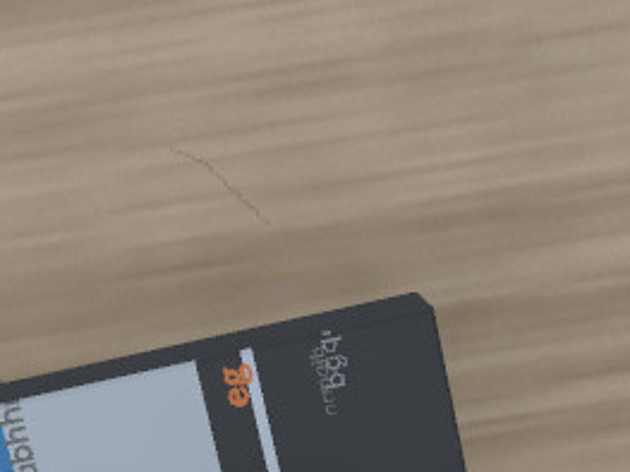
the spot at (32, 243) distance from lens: 225 millimetres
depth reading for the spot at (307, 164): 226 millimetres
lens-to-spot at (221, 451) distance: 202 millimetres
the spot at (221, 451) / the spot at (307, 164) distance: 58 millimetres
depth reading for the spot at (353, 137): 226 millimetres
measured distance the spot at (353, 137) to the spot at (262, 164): 18 millimetres
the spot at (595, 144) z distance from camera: 228 millimetres
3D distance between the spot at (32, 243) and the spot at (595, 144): 108 millimetres
